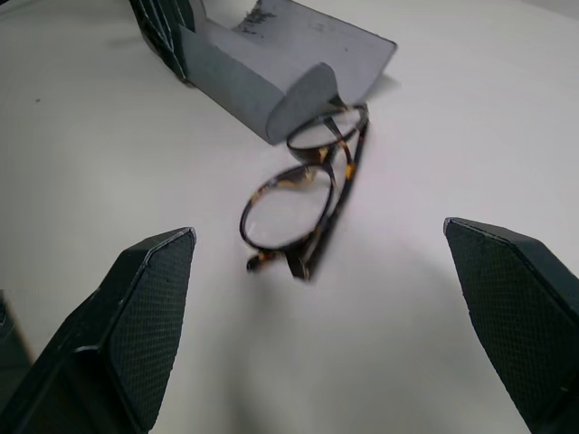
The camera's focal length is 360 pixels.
How far from the camera would you say the surface at <307, 268> is (cm)? Answer in JSON. Answer: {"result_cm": 16.0}
For the log: distance between the surface at <307, 268> and the surface at <275, 294> (cm)? Answer in JSON. Answer: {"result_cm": 1.9}
delta depth the surface at <275, 294> vs the surface at <553, 374> (cm)? Answer in JSON. Answer: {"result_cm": 9.0}
The surface at <307, 99> is how far from the camera (cm)? Answer in JSON. Answer: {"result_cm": 21.8}
